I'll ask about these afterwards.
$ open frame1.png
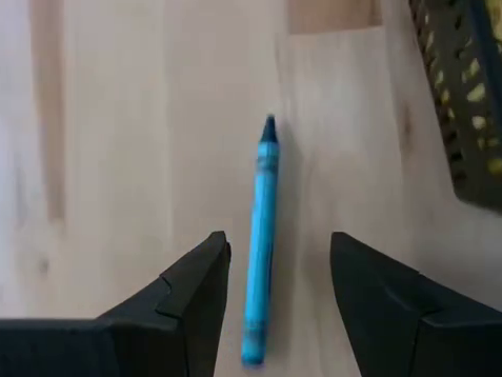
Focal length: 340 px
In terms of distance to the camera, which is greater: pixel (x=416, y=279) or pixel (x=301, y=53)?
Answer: pixel (x=301, y=53)
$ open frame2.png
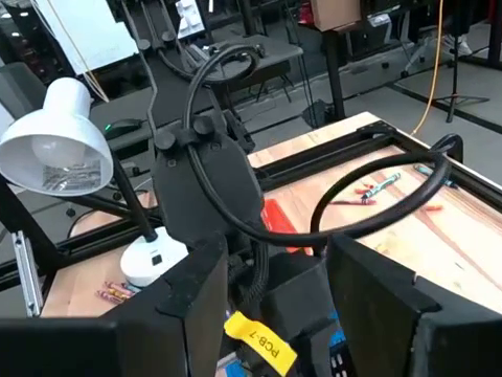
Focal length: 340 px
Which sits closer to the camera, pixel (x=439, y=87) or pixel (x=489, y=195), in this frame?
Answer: pixel (x=489, y=195)
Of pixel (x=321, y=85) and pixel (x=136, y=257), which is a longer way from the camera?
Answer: pixel (x=321, y=85)
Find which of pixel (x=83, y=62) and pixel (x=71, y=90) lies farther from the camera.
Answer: pixel (x=83, y=62)
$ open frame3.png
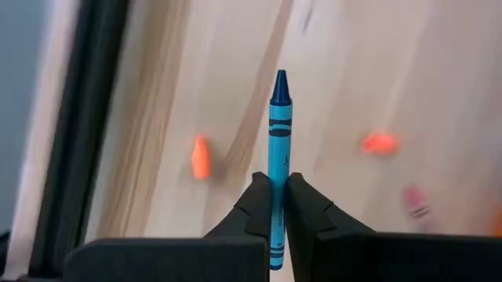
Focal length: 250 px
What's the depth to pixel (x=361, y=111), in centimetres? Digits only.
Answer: 16.2
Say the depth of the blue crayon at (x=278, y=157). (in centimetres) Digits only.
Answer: 9.0
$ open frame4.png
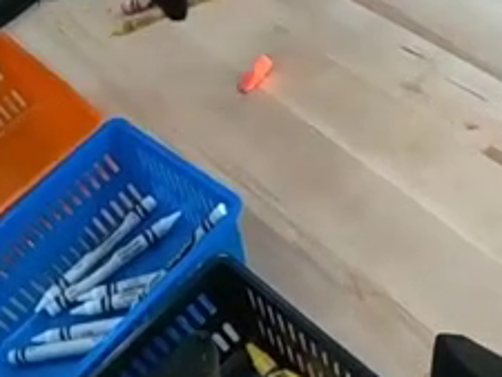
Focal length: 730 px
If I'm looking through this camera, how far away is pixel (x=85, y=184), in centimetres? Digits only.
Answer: 40.8
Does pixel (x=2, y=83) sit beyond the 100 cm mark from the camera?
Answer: no
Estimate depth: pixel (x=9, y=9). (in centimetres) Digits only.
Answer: 62.0
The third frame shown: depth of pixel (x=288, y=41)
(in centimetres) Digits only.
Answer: 15.1
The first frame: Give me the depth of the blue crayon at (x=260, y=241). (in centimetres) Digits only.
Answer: 12.3
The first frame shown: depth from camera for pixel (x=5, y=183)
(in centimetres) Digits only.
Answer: 14.0
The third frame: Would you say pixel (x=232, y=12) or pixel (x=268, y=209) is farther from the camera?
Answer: pixel (x=232, y=12)
